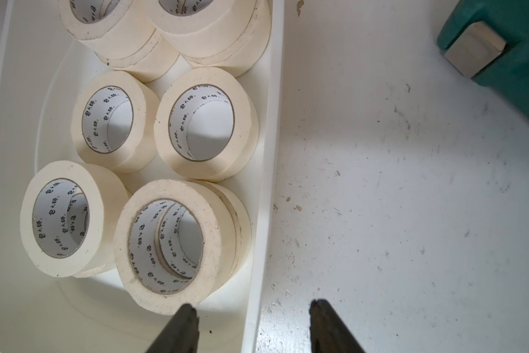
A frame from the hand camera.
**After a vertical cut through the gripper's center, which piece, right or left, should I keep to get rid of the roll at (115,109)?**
Right

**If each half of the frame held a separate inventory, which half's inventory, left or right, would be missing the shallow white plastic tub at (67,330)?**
Right

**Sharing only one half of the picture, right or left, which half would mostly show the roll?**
Left

